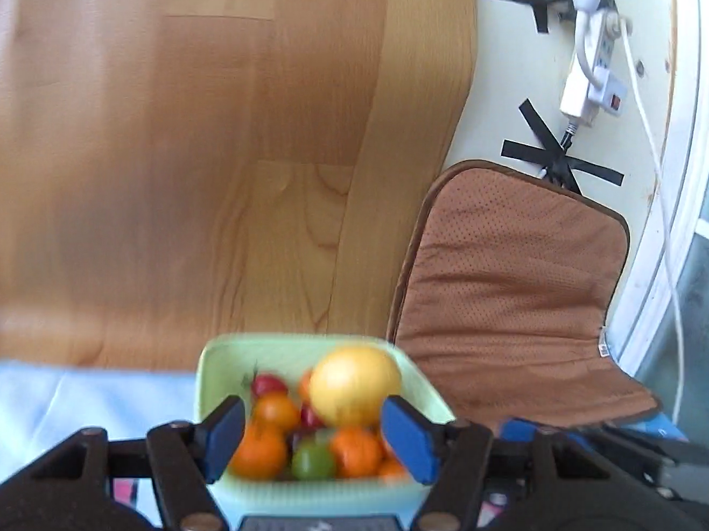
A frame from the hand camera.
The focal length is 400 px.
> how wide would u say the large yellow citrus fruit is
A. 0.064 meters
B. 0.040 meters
A
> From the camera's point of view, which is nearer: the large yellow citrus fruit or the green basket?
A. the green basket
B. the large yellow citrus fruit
B
